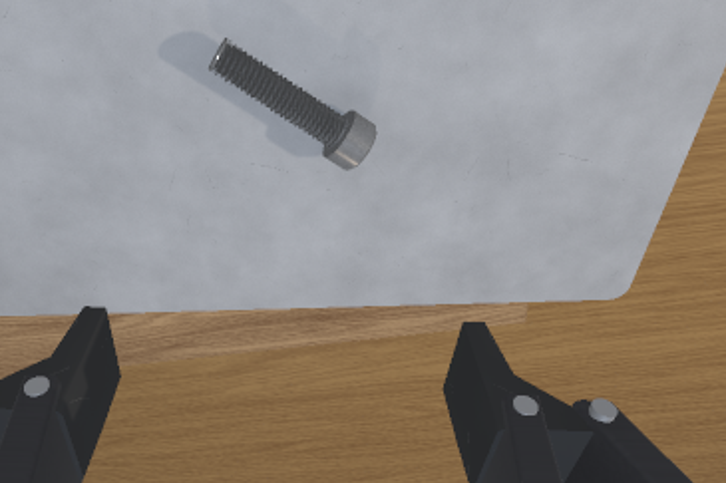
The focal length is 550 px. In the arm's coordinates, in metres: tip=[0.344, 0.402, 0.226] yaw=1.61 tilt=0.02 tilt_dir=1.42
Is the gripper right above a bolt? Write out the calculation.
Bolt: at (297, 106)
Where the gripper would land: (287, 66)
Gap right in the picture ≈ 0.006 m
Gap up in the picture ≈ -0.013 m
Picture right, in the arm's axes = (cos(yaw), sin(yaw)) = (cos(1.61), sin(1.61)) = (-0.039, 0.999)
Picture up, in the arm's axes = (-sin(yaw), cos(yaw)) = (-0.999, -0.039)
Move = gap right × picture right + gap up × picture up = 0.006 × (-0.039, 0.999) + (-0.013) × (-0.999, -0.039) = (0.013, 0.007) m
Goal = tip + move = (0.344, 0.402) + (0.013, 0.007) = (0.357, 0.409) m
Length of the move = √(0.013² + 0.007²) = 0.015 m
Lined up (within 0.02 m)? 0.015 < 0.02, so yes
